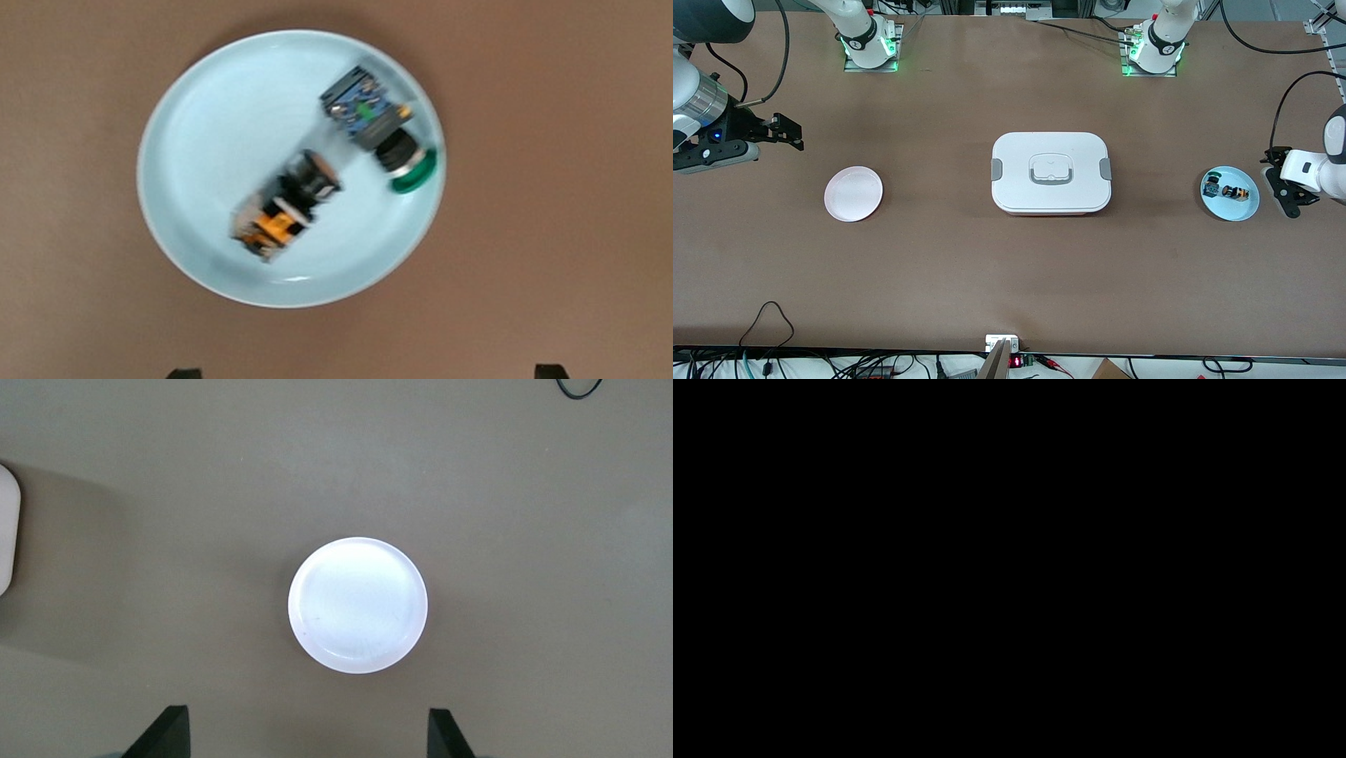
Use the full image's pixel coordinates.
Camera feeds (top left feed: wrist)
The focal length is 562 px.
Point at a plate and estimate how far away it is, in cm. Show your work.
Pixel: (203, 129)
Opposite edges: (138, 168), (445, 168)
Size in pixels = 445 - 138 = 307 px
Real size: about 18.7 cm
Depth = focal length * real size / size in pixels = 562 * 18.7 / 307 = 34.2 cm
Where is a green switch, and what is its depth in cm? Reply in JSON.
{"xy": [380, 123], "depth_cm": 33.5}
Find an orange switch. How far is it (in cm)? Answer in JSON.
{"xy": [283, 219], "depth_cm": 33.1}
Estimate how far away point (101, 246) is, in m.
0.350
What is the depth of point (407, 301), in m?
0.431
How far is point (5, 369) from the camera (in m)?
0.364
